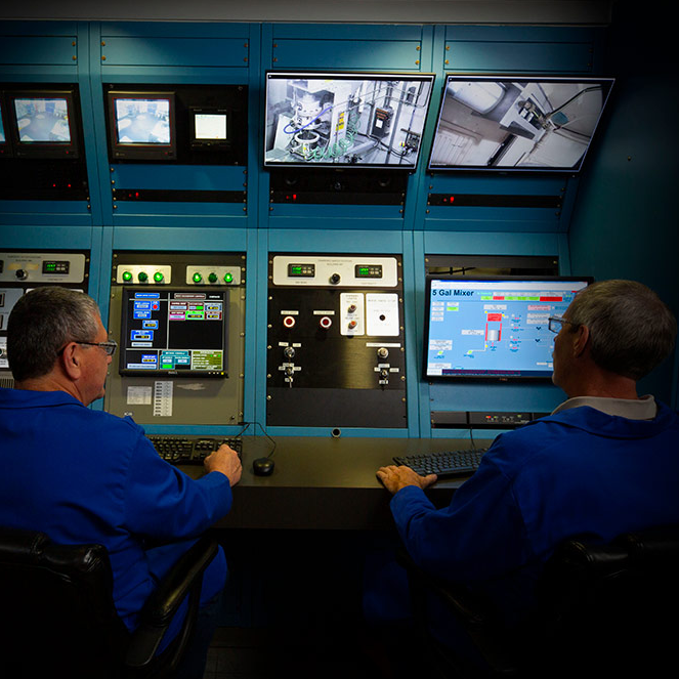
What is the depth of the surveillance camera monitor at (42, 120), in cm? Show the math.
Endpoints: (13, 124), (76, 124)
Actual size ~ 27.3 cm
Apparent size = 76 - 13 = 63 px
Focal length ~ 460 px
Depth = focal length * actual size / apparent size = 460 * 27.3 / 63 = 199.3 cm
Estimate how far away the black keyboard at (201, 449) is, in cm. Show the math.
Endpoints: (155, 449), (242, 449)
Actual size ~ 31.1 cm
Apparent size = 242 - 155 = 87 px
Depth = focal length * actual size / apparent size = 460 * 31.1 / 87 = 164.4 cm
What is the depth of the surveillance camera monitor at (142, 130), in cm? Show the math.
Endpoints: (141, 92), (141, 161)
Actual size ~ 29.5 cm
Apparent size = 161 - 92 = 69 px
Depth = focal length * actual size / apparent size = 460 * 29.5 / 69 = 196.7 cm
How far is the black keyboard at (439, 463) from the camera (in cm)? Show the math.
Endpoints: (393, 461), (486, 451)
Actual size ~ 31.6 cm
Apparent size = sqrt((486 - 393)**2 + (461 - 451)**2) = 94 px
Depth = focal length * actual size / apparent size = 460 * 31.6 / 94 = 154.6 cm
